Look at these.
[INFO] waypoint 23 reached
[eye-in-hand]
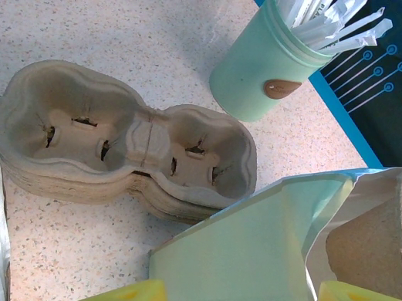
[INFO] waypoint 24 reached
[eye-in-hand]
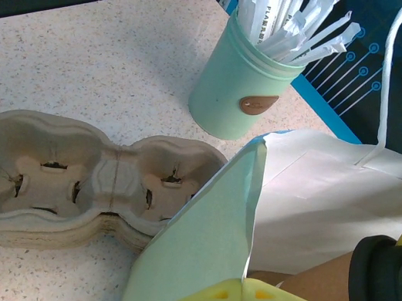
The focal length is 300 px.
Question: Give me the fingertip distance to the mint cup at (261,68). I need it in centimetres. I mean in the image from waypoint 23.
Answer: 33 centimetres

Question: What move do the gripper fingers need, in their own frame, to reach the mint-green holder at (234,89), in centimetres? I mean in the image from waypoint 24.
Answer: Left 1 centimetre, up 1 centimetre, forward 31 centimetres

